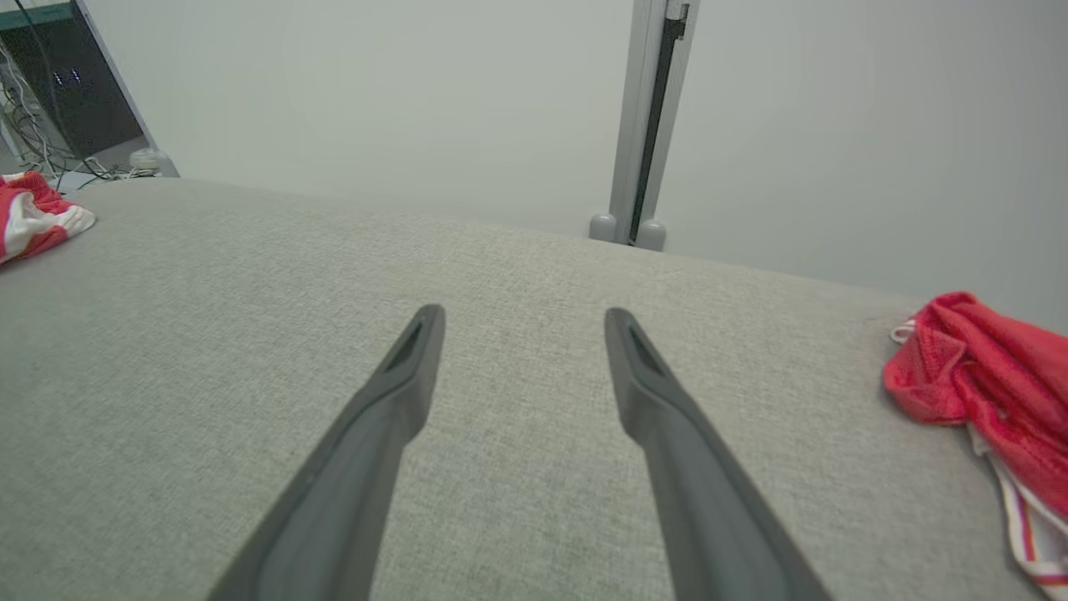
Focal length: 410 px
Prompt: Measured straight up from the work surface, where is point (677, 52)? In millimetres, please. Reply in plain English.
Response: Its height is 105 mm.

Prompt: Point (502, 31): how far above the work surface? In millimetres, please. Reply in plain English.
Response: It's 118 mm up.

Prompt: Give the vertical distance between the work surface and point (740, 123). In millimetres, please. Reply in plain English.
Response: Its height is 37 mm.

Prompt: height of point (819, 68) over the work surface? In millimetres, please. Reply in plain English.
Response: Its height is 100 mm.

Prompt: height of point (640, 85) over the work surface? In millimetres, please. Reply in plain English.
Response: Its height is 68 mm.

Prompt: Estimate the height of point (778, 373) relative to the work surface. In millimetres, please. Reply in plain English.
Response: Its height is 0 mm.

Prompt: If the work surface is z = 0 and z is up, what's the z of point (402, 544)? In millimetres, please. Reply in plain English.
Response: Its height is 0 mm.

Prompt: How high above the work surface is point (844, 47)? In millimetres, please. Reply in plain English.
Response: Its height is 121 mm.

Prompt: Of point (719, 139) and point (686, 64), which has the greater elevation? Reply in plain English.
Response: It's point (686, 64).

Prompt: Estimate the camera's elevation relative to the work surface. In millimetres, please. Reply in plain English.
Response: It's 158 mm up.

